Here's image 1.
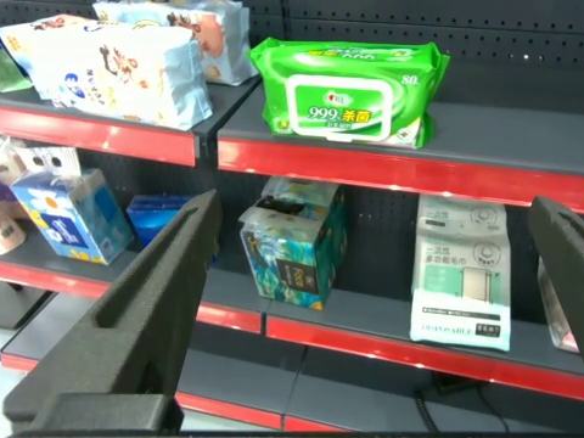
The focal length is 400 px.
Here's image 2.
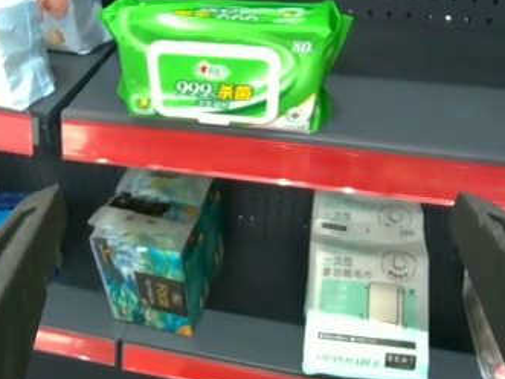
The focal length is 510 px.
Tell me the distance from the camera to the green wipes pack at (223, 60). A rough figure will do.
42 centimetres.
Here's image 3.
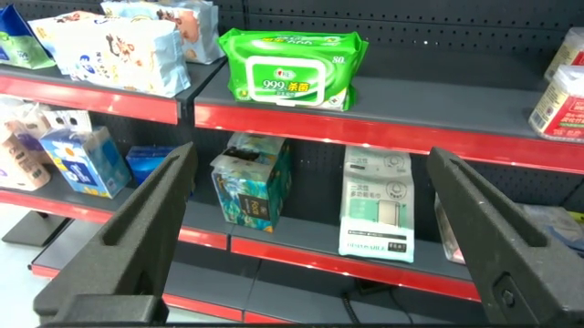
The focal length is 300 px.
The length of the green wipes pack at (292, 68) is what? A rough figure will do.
18 centimetres.
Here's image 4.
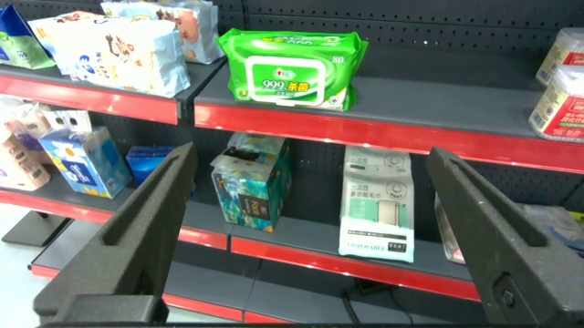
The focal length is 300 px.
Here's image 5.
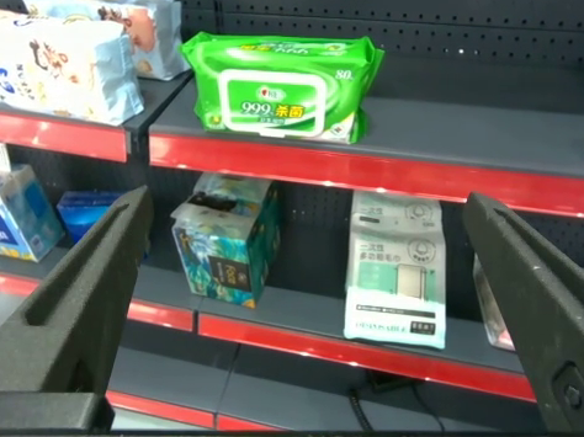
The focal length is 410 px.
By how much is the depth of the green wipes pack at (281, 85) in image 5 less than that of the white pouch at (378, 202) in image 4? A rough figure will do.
29 centimetres.
